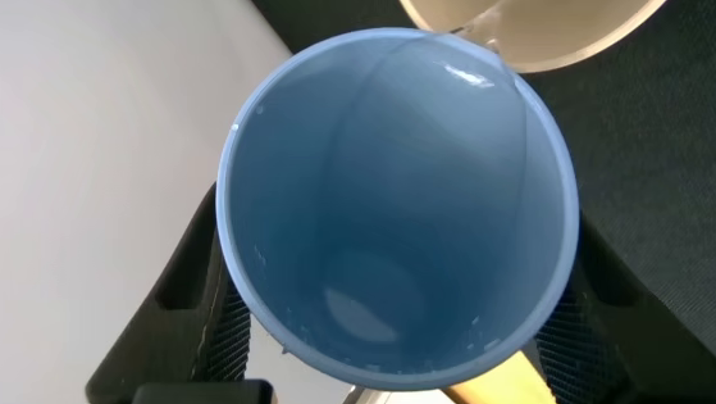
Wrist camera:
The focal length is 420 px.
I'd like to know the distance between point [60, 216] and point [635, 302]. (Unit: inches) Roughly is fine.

10

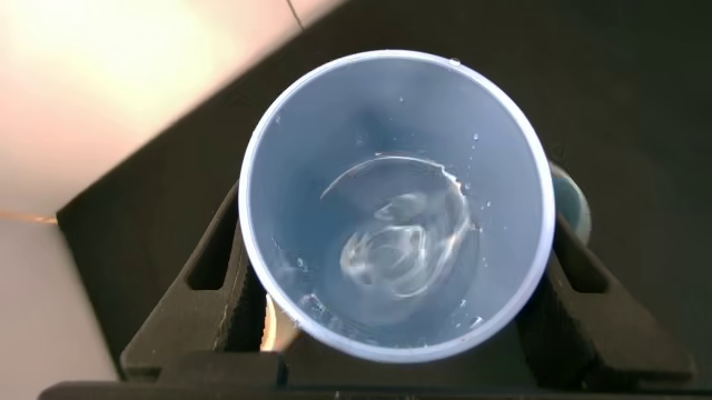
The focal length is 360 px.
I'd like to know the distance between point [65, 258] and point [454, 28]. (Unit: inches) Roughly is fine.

21

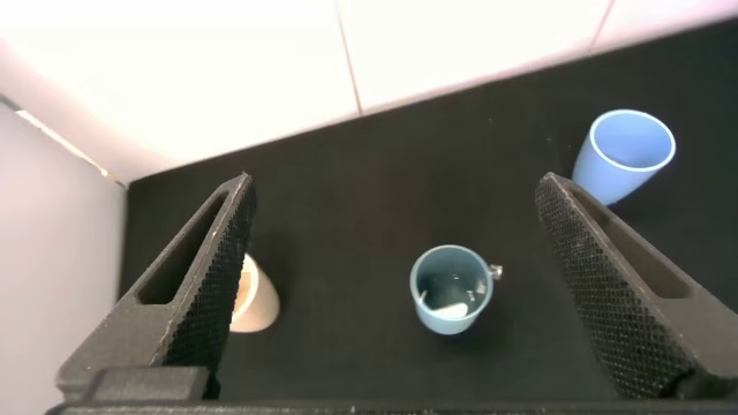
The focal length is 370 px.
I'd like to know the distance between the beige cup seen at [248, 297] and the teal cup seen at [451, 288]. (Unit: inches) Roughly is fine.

9

